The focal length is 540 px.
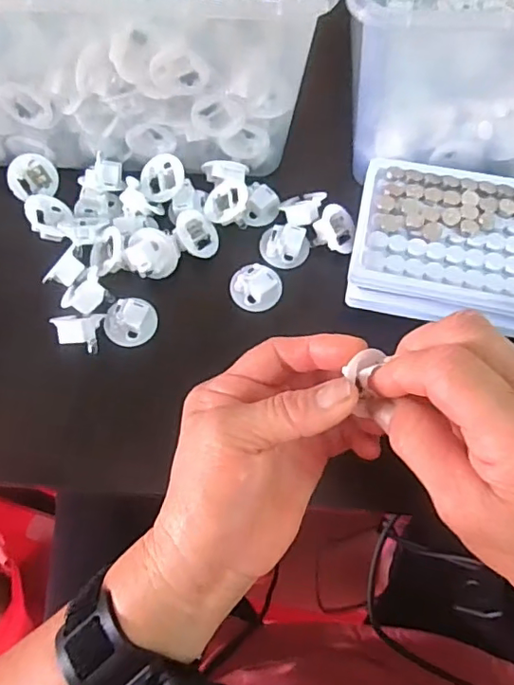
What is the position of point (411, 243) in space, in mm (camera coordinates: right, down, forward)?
(93, -59, 330)

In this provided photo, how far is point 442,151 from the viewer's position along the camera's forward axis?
0.36 m

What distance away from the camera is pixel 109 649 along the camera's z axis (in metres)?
0.24

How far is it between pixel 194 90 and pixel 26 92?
0.353 feet

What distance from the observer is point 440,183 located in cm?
34.8

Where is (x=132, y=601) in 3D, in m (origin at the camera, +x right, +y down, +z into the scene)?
(-0.058, 0.121, 0.249)

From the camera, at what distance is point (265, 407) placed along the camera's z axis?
25.0 centimetres

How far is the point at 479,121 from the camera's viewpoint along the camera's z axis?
35.2 cm

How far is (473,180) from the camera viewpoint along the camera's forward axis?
35.0 centimetres

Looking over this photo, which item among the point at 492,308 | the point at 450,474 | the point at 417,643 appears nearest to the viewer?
the point at 450,474

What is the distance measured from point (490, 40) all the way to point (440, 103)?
2.49 inches

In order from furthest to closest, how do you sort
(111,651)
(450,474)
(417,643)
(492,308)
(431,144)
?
(417,643)
(431,144)
(492,308)
(111,651)
(450,474)

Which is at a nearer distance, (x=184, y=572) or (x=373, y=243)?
(x=184, y=572)

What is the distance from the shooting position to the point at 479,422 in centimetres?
20.4

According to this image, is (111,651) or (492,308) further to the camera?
(492,308)

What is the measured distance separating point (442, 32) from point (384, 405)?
0.929ft

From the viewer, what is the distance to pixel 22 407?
1.081 feet

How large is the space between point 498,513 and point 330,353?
105 mm

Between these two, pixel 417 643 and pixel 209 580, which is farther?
pixel 417 643

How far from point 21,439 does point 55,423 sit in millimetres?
21

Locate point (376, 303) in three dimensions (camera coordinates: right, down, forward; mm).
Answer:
(73, -23, 335)

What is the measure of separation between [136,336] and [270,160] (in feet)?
0.52

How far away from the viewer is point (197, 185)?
1.256 feet
